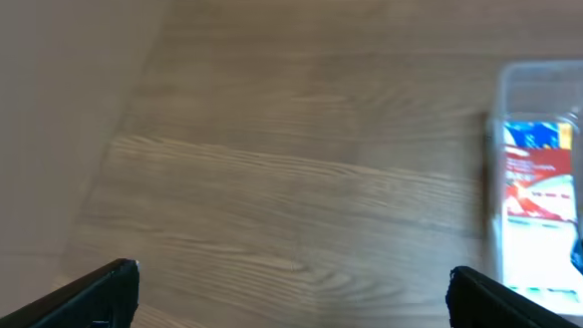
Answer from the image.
**Please tell me the depth of the spot at [393, 300] as seen from the camera. I need it in m. Round it. Just the number.**
0.42

**Distance of the spot at [498, 216] from the lens, in m? Round it. Just the number.**
0.37

**Find the distance between the spot at [280, 131] and the camera. I need it in m. Round it. Just the number.**
0.56

**Of the two, the spot at [148, 22] and the spot at [550, 57], which is closest to the camera?**
spot at [550, 57]

